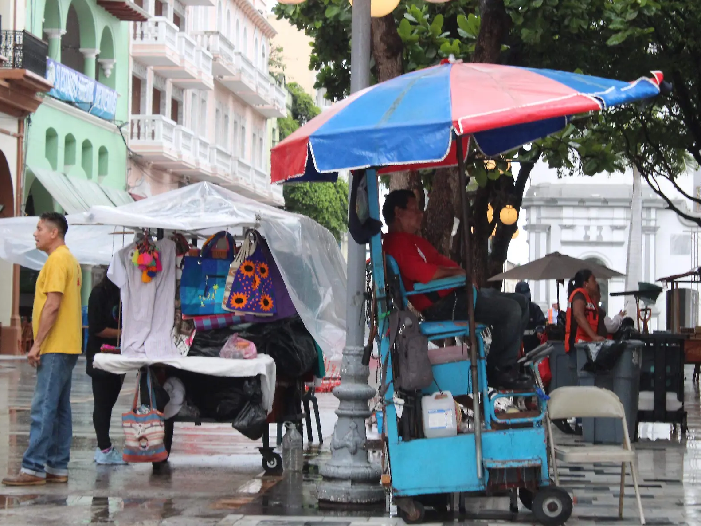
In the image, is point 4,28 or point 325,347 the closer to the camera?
point 325,347

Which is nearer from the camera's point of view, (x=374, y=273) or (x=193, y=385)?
(x=374, y=273)

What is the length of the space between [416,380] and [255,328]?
9.87ft

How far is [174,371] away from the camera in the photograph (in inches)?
393

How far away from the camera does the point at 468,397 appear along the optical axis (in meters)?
8.05

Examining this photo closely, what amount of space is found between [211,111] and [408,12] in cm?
3107

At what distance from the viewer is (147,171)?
38.5 m

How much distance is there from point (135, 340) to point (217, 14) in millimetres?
37723

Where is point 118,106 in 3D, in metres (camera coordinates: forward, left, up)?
(36.28, 6.82, 4.59)

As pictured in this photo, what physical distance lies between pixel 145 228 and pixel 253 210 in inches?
36.6

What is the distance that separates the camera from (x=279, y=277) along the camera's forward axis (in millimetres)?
10399

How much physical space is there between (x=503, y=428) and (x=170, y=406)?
3140 mm

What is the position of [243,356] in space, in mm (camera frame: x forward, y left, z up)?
(9844, 856, -744)

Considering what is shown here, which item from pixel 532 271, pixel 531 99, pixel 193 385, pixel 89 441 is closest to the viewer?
pixel 531 99

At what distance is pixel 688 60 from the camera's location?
18.5 metres

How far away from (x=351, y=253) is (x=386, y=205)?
574 mm

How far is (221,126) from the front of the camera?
4682 cm

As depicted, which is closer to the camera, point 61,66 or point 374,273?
point 374,273

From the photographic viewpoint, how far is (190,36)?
134ft

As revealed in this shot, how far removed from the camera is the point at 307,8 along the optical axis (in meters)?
17.7

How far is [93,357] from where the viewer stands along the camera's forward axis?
10.5 meters

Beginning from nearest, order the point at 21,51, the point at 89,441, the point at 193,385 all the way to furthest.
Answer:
1. the point at 193,385
2. the point at 89,441
3. the point at 21,51

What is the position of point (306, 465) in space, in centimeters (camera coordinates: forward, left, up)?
(1059, 38, -174)
